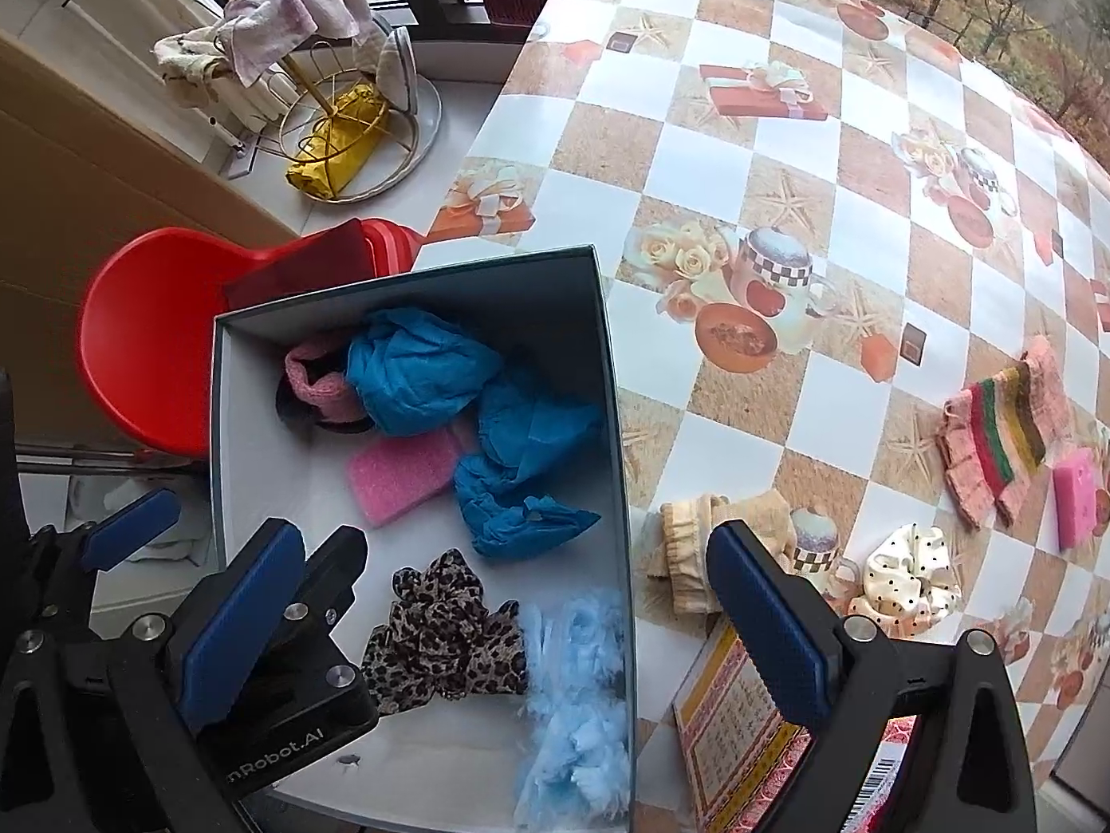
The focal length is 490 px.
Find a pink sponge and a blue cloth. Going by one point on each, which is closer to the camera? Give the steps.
Pink sponge: pixel (395, 475), depth ≈ 28.0 cm
Blue cloth: pixel (417, 367), depth ≈ 23.6 cm
Depths: 23.6 < 28.0
Closer to the camera: blue cloth
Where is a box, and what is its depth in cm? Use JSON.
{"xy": [443, 767], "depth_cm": 25.1}
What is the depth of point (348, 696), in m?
0.09
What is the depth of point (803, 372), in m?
0.26
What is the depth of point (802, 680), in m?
0.06
